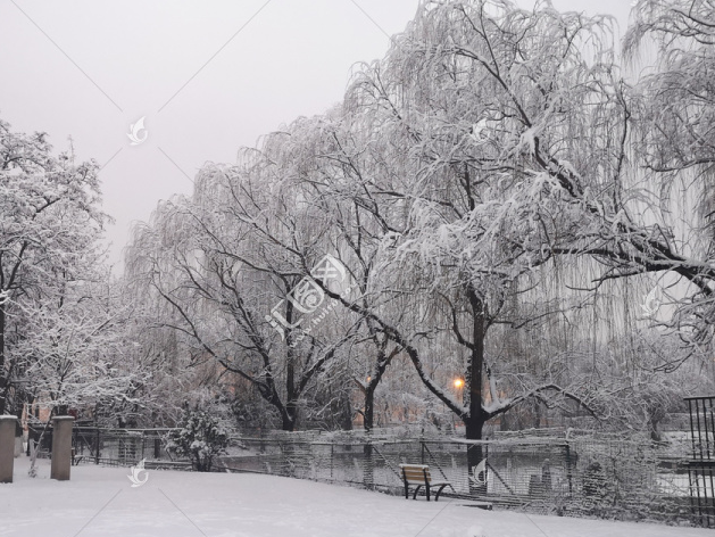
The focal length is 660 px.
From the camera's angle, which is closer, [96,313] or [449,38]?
[449,38]

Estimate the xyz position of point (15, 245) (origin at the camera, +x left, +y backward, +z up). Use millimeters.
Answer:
(10959, -20593, 755)

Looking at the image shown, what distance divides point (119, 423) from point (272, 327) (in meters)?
11.3

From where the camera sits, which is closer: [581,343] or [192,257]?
[581,343]

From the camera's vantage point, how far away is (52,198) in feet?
65.9

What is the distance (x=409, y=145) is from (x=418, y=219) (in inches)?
102

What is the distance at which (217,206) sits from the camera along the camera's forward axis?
72.1 ft

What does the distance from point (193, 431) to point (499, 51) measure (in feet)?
44.2

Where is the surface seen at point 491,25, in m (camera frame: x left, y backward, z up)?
(-2.62, -13.57, 4.78)

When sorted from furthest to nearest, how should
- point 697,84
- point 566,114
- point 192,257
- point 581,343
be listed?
point 192,257 → point 581,343 → point 566,114 → point 697,84

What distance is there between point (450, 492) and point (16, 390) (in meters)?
16.1

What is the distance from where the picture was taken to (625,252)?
11242 millimetres

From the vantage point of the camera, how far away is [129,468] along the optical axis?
67.5 ft

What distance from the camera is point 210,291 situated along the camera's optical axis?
2267cm

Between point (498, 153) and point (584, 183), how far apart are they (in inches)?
75.0

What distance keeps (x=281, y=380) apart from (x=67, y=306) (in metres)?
7.91

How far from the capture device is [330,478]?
703 inches

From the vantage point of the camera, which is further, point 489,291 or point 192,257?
point 192,257

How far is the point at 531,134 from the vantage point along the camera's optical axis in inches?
426

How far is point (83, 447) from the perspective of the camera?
2498cm

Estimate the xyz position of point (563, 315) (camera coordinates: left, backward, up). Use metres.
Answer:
(-4.57, -15.15, -1.07)

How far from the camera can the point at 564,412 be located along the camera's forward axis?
1714 cm

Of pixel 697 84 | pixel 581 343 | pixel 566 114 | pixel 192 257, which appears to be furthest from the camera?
pixel 192 257
